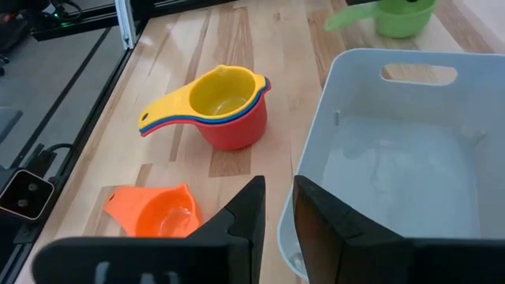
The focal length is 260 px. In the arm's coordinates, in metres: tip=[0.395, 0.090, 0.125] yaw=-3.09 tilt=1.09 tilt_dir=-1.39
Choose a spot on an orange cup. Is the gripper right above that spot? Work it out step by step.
Orange cup: pixel (156, 212)
Spot straight below the gripper: (306, 269)
Gap right in the image ≈ -0.135 m
Gap up in the image ≈ 0.051 m
Image right, in the arm's axes = (cos(yaw), sin(yaw)) = (cos(-3.09), sin(-3.09)) = (-0.999, -0.052)
Image up, in the arm's axes = (-sin(yaw), cos(yaw)) = (0.052, -0.999)
Move = gap right × image right + gap up × image up = -0.135 × (-0.999, -0.052) + 0.051 × (0.052, -0.999) = (0.138, -0.044) m
Target = tip + move = (0.395, 0.090) + (0.138, -0.044) = (0.533, 0.046) m
Distance to move = √(0.138² + (-0.044)²) = 0.145 m
Lined up (within 0.02 m)? 0.145 ≥ 0.02, so no
